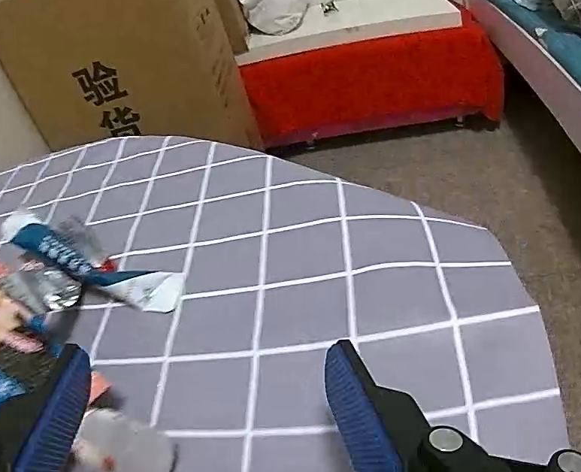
Question: Which is the more faraway one, the point at x=295, y=384 or the point at x=158, y=190?
Answer: The point at x=158, y=190 is farther.

Question: Who is nearer to the camera, the point at x=269, y=431 or the point at x=349, y=228?
Answer: The nearer one is the point at x=269, y=431.

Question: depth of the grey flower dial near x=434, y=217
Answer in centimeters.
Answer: This image doesn't seem to have a grey flower dial in it.

